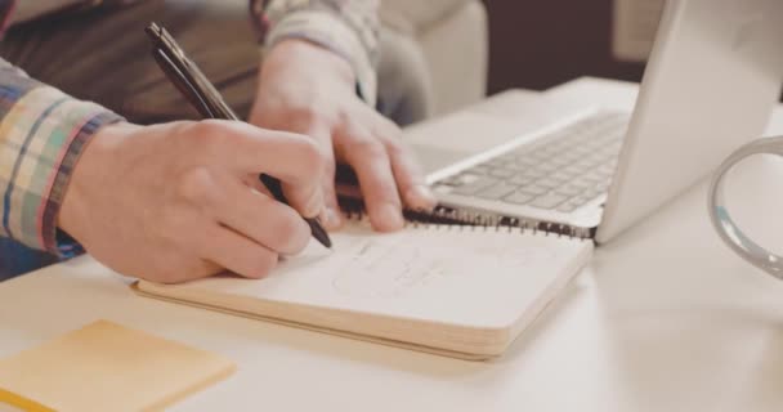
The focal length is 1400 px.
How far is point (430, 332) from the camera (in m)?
0.603
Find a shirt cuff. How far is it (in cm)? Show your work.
Position in the image: (332, 41)
Opposite edges: (286, 16), (376, 75)
Span in pixels = sqrt((376 - 286)**2 + (75 - 16)**2) = 108 px
Actual span ~ 7.2 cm
Depth = focal length * actual span / span in pixels = 1400 * 7.2 / 108 = 93.3 cm
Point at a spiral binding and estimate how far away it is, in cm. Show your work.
Position in the image: (471, 222)
Opposite edges: (340, 206), (593, 234)
Span in pixels = sqrt((593 - 340)**2 + (234 - 206)**2) = 255 px
Actual span ~ 13.0 cm
Depth = focal length * actual span / span in pixels = 1400 * 13.0 / 255 = 71.4 cm
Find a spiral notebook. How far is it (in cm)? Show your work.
Position in the image: (405, 286)
Opposite edges: (142, 294), (586, 259)
Span in pixels = sqrt((586 - 142)**2 + (294 - 259)**2) = 445 px
Actual span ~ 20.4 cm
Depth = focal length * actual span / span in pixels = 1400 * 20.4 / 445 = 64.2 cm
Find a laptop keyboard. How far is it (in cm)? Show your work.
Position in the image: (549, 166)
Opposite edges: (438, 192), (621, 143)
Span in pixels = sqrt((621 - 438)**2 + (192 - 143)**2) = 189 px
Actual span ~ 10.5 cm
Depth = focal length * actual span / span in pixels = 1400 * 10.5 / 189 = 77.8 cm
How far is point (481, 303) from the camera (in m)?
0.614
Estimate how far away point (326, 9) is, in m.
0.964
